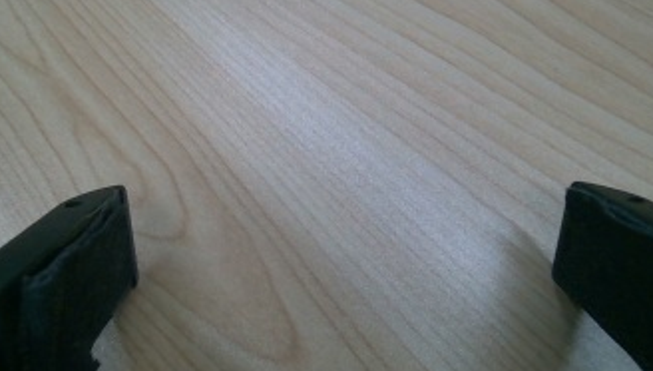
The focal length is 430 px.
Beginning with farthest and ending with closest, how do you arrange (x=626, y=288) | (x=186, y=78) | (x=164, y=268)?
(x=186, y=78)
(x=164, y=268)
(x=626, y=288)

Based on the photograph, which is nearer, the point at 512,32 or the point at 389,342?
the point at 389,342

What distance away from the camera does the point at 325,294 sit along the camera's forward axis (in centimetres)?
9.5

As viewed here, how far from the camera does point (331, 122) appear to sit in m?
0.113

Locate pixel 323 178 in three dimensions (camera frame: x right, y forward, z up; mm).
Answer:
(-1, 106, 2)

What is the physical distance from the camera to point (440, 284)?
0.097m

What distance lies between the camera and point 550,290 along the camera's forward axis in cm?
9.8

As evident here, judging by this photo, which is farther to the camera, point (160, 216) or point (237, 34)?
point (237, 34)

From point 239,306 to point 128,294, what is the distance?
0.024 meters

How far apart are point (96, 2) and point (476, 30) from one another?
0.381 feet

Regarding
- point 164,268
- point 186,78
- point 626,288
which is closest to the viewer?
point 626,288

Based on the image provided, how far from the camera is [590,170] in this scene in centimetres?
11.1

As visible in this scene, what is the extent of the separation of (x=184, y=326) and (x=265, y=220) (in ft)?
0.094

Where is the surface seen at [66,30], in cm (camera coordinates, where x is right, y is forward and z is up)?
(-7.7, 12.2, 4.6)

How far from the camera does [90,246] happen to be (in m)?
0.063

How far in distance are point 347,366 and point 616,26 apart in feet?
0.413

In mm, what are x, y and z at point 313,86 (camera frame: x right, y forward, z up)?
(-4, 117, 27)

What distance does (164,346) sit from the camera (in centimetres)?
8.9

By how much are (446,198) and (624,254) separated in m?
0.040

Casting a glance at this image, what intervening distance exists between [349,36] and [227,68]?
3.7 cm

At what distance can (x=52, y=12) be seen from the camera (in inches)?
4.92

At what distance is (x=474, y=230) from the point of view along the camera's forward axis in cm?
10.3

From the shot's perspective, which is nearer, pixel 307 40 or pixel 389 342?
pixel 389 342
